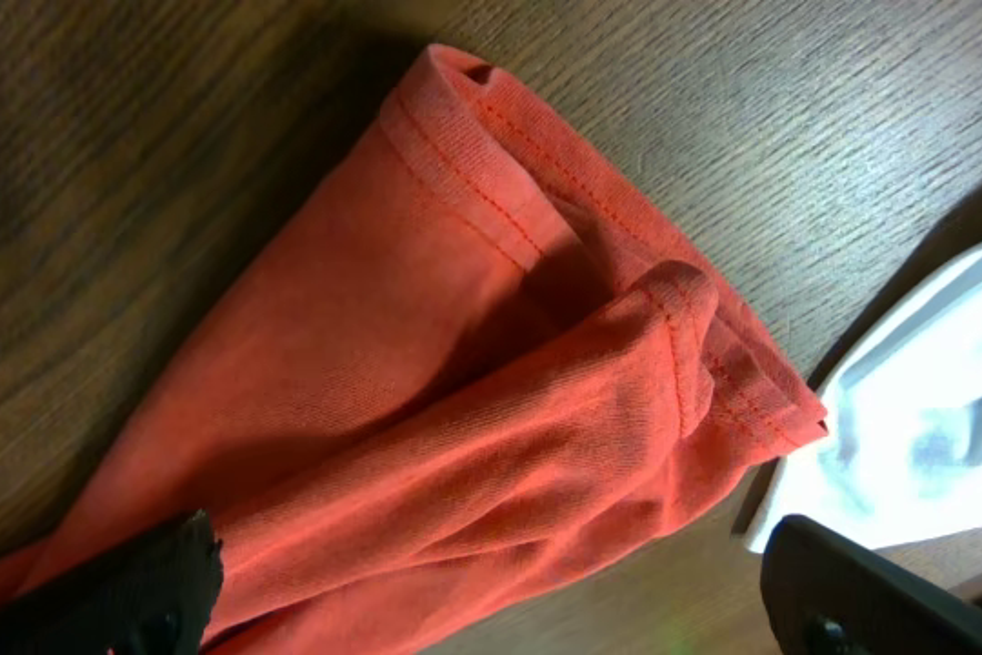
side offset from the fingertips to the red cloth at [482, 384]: 0.1 inches left.
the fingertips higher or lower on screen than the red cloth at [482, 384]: Lower.
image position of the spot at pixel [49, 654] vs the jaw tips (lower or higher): Lower.
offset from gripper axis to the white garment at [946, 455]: 5.9 inches right, 1.9 inches down.
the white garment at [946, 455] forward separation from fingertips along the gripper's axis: 3.4 inches.
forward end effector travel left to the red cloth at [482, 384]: 2.1 inches.
